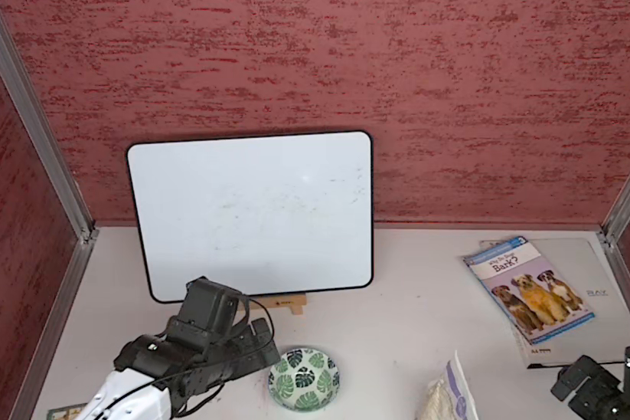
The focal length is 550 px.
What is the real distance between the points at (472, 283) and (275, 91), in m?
0.54
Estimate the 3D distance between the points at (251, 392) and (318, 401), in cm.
12.1
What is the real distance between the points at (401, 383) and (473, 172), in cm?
47.4
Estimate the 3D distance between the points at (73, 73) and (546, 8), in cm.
81.7
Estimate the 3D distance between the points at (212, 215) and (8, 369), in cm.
46.0
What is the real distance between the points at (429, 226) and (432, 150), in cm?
20.8
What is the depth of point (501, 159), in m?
1.13
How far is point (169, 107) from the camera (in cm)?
104.5
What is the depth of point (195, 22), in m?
0.92
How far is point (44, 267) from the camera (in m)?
1.12
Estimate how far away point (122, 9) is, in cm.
90.1
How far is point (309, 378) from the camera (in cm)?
98.0
